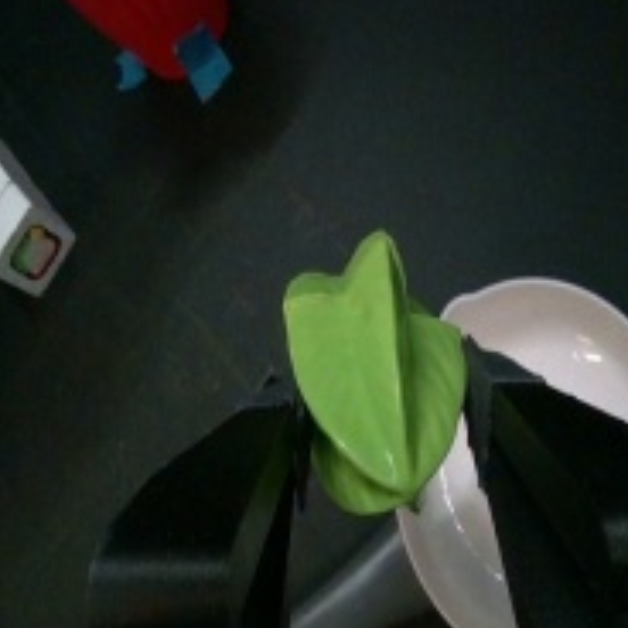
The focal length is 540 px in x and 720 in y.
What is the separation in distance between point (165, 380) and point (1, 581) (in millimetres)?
117

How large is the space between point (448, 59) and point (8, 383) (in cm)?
28.9

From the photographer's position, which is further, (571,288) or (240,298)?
(240,298)

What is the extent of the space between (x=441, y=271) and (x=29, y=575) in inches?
9.67

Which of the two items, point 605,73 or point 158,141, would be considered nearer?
point 605,73

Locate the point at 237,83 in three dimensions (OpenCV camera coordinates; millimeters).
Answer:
(-46, -105, 331)

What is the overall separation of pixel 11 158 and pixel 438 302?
11.10 inches

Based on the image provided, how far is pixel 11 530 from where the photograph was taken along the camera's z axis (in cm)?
30.3

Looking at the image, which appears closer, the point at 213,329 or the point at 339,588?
the point at 339,588

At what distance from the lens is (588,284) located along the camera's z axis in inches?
9.38

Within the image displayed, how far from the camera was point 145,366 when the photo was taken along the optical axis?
30.2 cm

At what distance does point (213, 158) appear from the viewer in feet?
1.058

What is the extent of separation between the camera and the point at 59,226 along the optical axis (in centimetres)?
32.7

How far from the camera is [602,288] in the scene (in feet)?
0.774

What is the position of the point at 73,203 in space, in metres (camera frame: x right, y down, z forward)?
(-0.149, -0.052, 0.347)

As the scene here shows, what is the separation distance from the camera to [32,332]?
1.088ft

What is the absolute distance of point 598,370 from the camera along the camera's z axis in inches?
8.50
